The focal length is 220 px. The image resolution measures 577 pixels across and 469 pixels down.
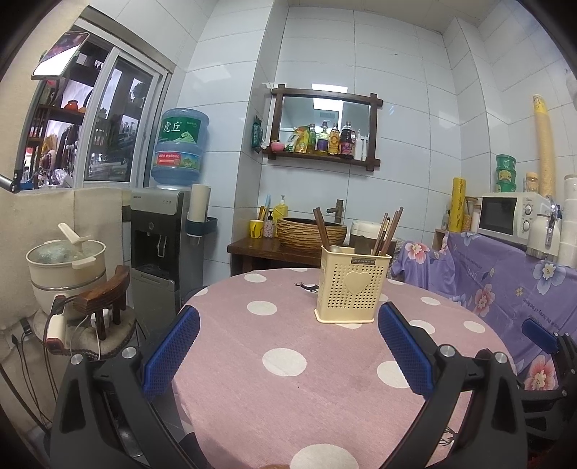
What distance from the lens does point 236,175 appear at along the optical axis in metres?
1.07

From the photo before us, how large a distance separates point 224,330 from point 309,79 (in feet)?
5.37

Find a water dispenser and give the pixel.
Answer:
(158,237)

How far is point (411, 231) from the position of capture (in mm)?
1361

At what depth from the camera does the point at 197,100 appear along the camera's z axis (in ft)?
3.38

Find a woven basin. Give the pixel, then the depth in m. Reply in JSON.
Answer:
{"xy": [309, 235], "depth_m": 1.035}

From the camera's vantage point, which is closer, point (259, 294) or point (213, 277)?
point (259, 294)

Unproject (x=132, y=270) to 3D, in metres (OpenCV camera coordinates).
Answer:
(-0.808, 0.145, 0.927)

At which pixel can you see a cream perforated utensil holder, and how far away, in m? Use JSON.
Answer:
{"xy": [351, 284], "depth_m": 0.424}

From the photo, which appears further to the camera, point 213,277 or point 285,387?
point 213,277

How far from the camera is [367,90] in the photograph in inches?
48.53

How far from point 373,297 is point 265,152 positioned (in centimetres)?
122.5

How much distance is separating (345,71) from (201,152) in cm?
119.8

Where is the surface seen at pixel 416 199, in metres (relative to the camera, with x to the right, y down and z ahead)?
(0.874, -0.290, 1.320)

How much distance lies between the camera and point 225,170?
42.30 inches

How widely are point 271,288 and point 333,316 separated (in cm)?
21.5

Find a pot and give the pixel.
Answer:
[68,267]

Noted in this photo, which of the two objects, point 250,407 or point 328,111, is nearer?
point 250,407

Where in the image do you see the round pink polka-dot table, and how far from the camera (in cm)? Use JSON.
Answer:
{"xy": [288, 364], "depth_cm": 29.9}

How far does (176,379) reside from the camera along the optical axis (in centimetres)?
22.5

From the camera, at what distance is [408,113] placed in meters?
1.21

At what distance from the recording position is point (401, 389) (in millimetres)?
237
